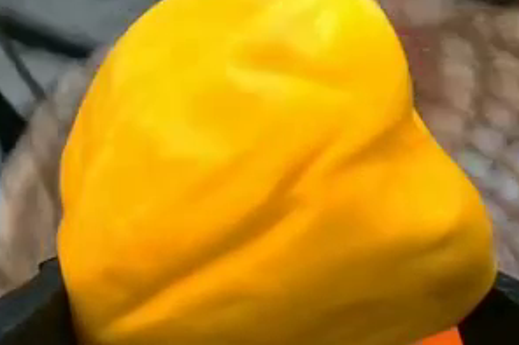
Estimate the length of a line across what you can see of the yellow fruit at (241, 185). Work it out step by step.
True span ≈ 6.3 cm
Edge pixels: (62, 260), (415, 113)
Span in pixels = √((415 - 62)² + (260 - 113)²) = 382 px
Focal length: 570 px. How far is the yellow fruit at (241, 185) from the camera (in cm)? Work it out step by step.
Depth = focal length · true span / span in pixels = 570 · 6.3 / 382 = 9.4 cm
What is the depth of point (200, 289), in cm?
9.0
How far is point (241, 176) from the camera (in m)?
0.086
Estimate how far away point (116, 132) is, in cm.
9.7
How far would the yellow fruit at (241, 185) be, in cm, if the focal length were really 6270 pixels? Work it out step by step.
Depth = focal length · true span / span in pixels = 6270 · 6.3 / 382 = 103.4 cm
